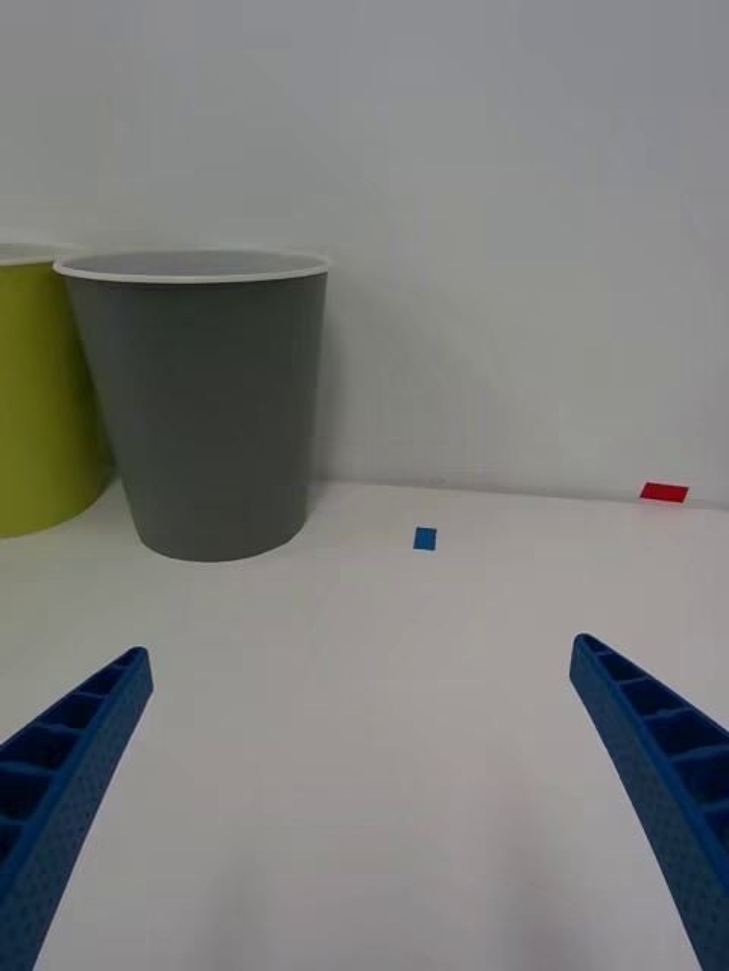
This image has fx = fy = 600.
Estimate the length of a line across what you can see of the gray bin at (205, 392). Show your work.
Physical size ≈ 28.0 cm
Edges: (192, 252), (192, 559)
Size in pixels = 559 − 252 = 307 px
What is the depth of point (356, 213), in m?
0.522
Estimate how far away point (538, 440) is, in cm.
60.2
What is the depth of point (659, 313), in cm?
53.3
